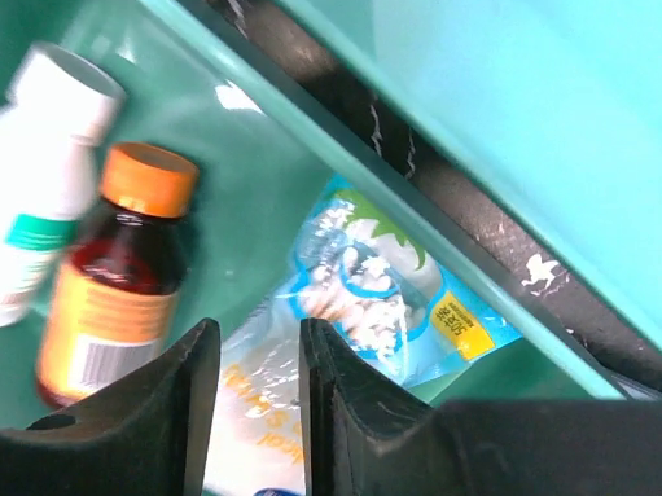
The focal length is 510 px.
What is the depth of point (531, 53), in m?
0.077
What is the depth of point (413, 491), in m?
0.046
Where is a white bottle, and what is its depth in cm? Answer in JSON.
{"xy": [16, 187], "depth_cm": 15.9}
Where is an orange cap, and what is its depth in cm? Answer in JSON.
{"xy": [148, 180], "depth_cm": 16.1}
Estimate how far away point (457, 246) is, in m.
0.072
